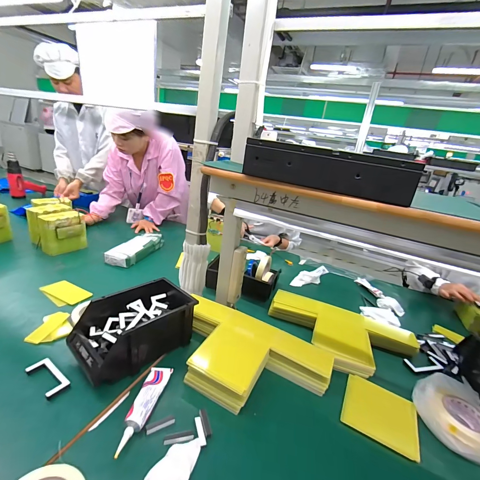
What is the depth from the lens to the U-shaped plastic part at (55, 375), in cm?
54.7
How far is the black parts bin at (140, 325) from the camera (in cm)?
65.3
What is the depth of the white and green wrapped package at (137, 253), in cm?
113.1
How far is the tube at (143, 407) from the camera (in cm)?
51.7
